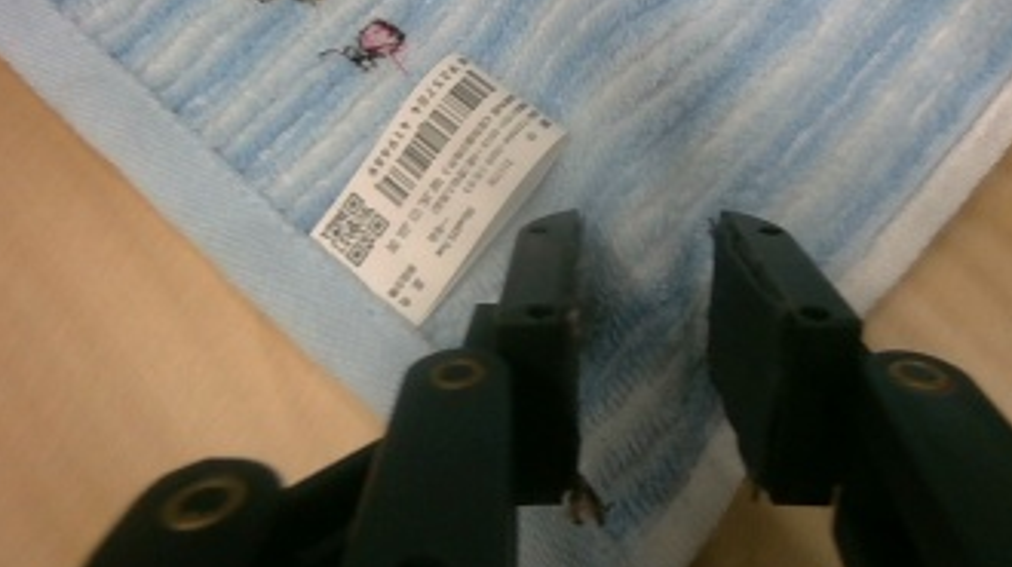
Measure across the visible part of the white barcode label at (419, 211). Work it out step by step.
True size ≈ 4.4 cm
Edges: (365, 284), (510, 90)
Apparent size = √((510 − 365)² + (284 − 90)²) = 242 px
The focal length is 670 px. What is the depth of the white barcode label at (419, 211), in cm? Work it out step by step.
Distance from the camera = focal length × true size ÷ apparent size = 670 × 4.4 ÷ 242 = 12.2 cm
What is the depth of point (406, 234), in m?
0.118
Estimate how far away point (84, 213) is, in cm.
11.9
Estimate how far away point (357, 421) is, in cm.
10.8
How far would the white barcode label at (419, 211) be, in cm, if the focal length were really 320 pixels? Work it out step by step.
Distance from the camera = focal length × true size ÷ apparent size = 320 × 4.4 ÷ 242 = 5.8 cm
